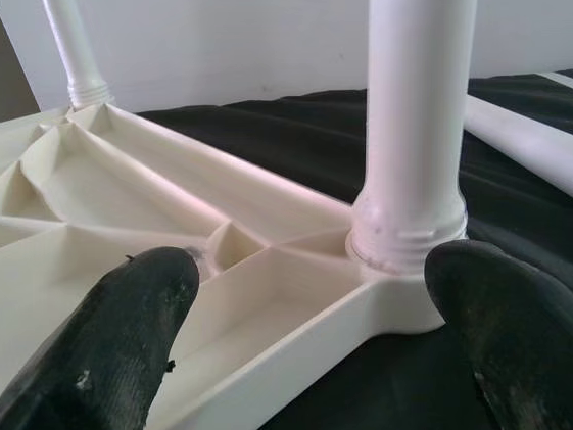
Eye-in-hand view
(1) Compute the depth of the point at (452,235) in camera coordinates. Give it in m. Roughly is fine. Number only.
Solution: 0.17
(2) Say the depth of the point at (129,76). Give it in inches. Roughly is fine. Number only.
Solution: 21
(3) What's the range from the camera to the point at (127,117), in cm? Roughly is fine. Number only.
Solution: 41
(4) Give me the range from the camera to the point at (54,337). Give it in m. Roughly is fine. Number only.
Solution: 0.06
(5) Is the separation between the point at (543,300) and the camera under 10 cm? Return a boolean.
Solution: true
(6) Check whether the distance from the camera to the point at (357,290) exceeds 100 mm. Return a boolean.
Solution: true
